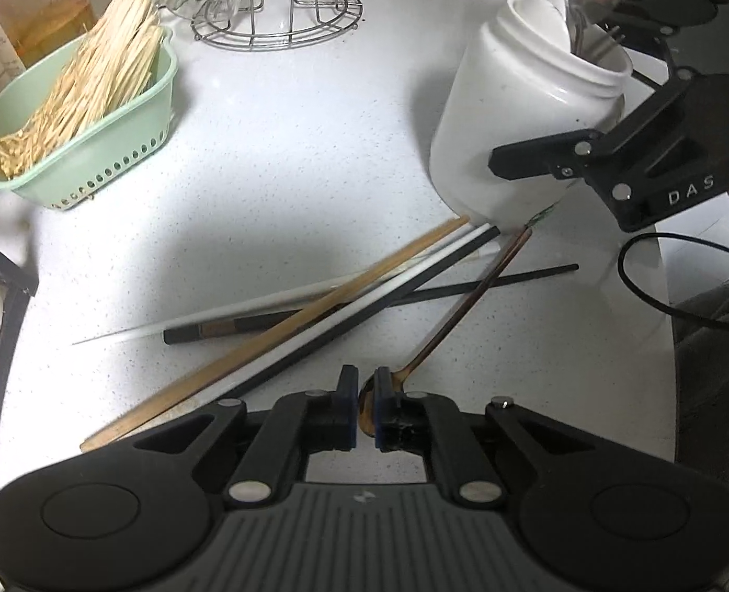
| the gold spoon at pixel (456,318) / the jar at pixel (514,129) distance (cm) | 10 |
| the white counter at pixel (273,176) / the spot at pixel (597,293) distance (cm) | 21 |
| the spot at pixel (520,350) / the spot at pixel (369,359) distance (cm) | 8 |
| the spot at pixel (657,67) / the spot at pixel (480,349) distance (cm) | 62 |
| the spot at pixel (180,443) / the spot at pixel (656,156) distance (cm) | 17 |
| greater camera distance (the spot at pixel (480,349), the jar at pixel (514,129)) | spot at pixel (480,349) |
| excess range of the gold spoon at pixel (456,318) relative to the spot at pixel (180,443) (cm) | 12 |
